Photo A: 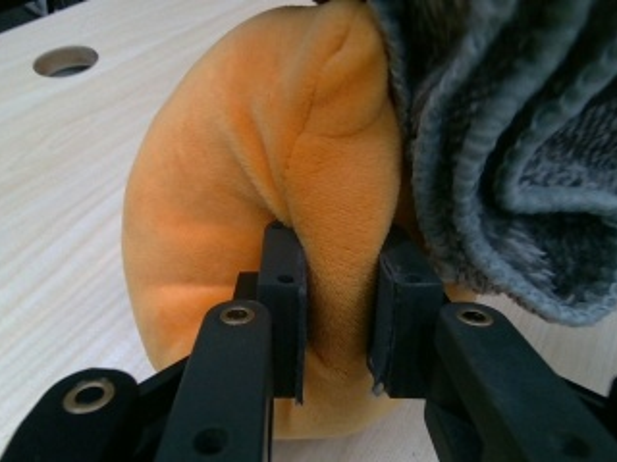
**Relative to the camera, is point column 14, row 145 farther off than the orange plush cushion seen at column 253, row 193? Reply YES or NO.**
YES

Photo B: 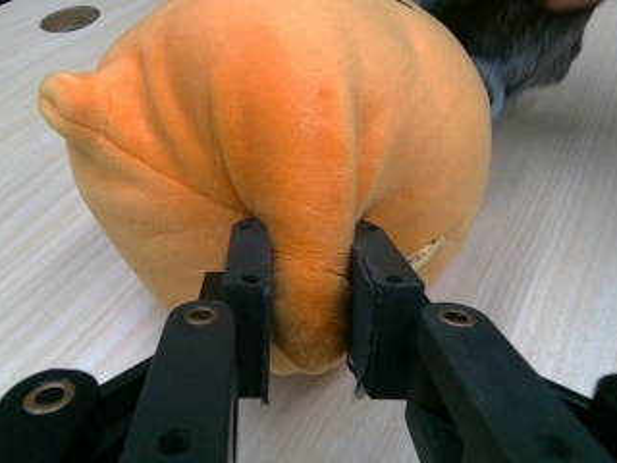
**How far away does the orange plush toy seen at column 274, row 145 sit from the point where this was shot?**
~8.9 cm

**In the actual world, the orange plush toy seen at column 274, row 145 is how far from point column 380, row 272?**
~3.5 cm

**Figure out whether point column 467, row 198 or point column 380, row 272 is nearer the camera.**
point column 380, row 272

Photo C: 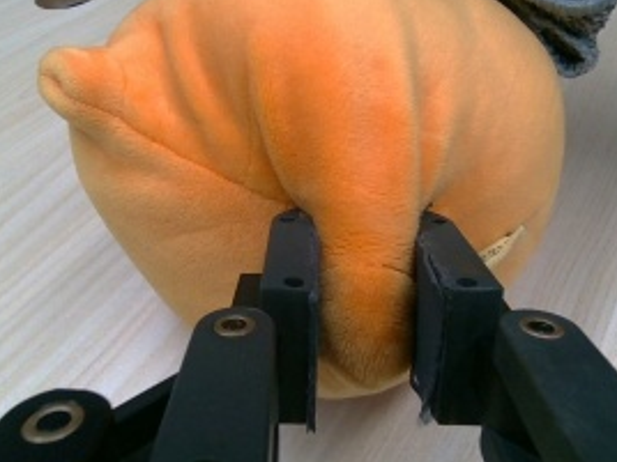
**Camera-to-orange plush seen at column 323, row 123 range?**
~9.0 cm

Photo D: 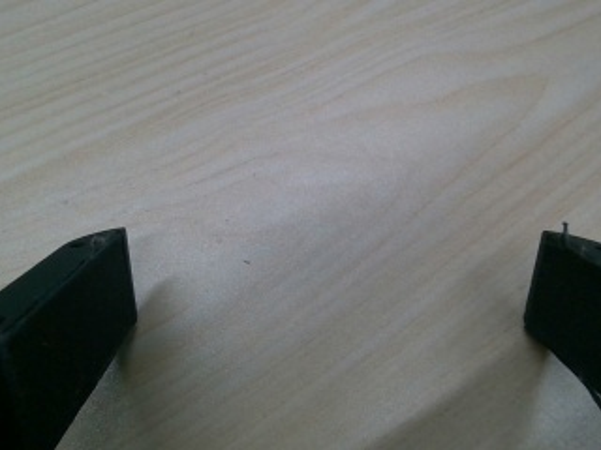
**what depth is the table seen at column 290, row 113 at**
~12.6 cm

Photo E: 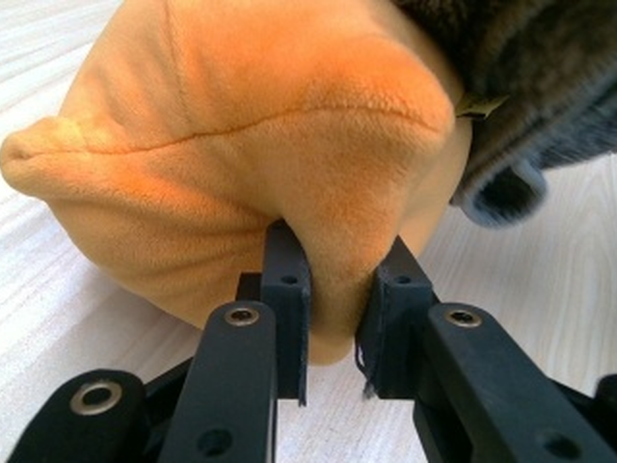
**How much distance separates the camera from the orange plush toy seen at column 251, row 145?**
~9.9 cm

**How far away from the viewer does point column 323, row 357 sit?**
~10.0 cm

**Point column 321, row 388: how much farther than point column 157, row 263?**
~4.6 cm

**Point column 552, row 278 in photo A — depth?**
~9.9 cm

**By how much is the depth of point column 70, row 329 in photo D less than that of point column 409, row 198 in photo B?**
4.1 cm

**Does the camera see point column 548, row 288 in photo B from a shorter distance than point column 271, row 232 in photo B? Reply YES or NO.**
NO

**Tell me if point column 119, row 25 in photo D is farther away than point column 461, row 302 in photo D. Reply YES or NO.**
YES

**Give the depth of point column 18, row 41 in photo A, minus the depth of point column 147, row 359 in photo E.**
20.8 cm

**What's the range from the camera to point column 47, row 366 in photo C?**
~16.6 cm

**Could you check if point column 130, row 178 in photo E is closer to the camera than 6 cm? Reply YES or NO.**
NO

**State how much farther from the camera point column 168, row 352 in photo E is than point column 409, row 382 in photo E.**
~6.6 cm

